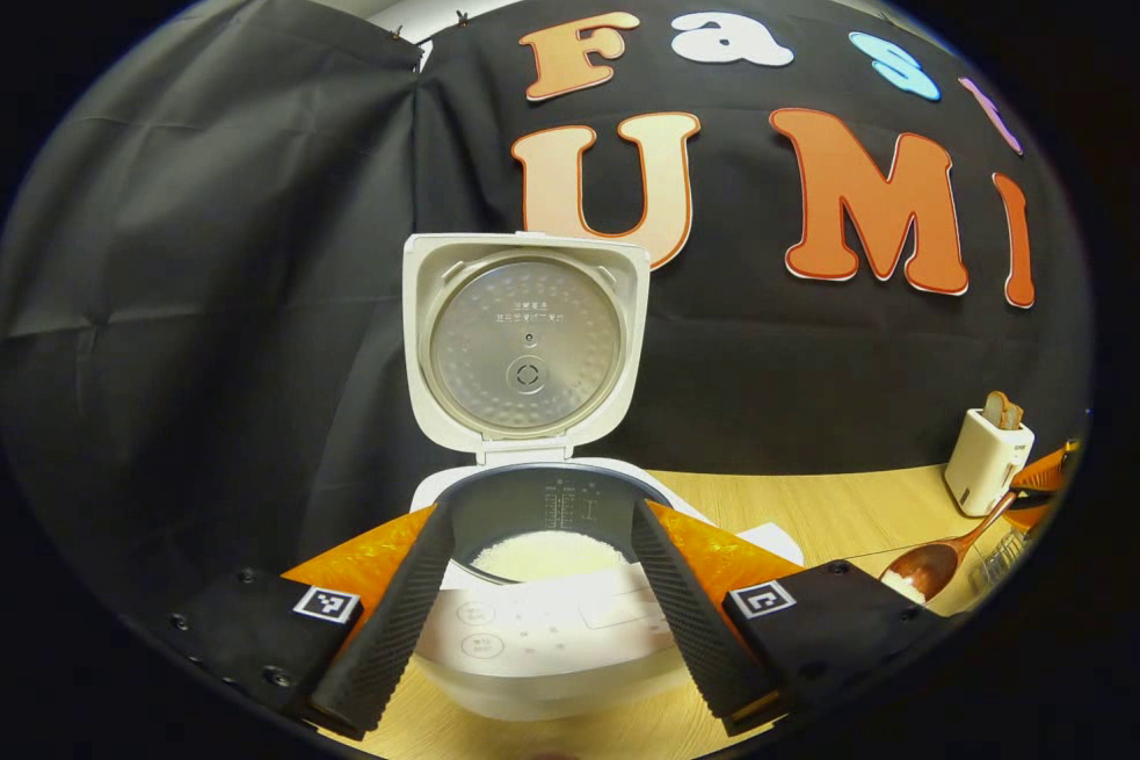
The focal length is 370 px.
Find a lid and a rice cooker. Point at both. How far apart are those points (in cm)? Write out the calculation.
Lid: pixel (523, 303), depth ~ 33.7 cm
Rice cooker: pixel (483, 326), depth ~ 33.7 cm
Offset in the image plane ~ 4.4 cm
Depth offset = 33.7 - 33.7 = 0.0 cm
Distance = sqrt(offset in the image plane**2 + depth offset**2) = sqrt(4.4**2 + 0.0**2) = 4.4 cm
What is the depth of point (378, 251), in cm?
68.6
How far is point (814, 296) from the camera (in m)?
0.402
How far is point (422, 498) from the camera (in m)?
0.288
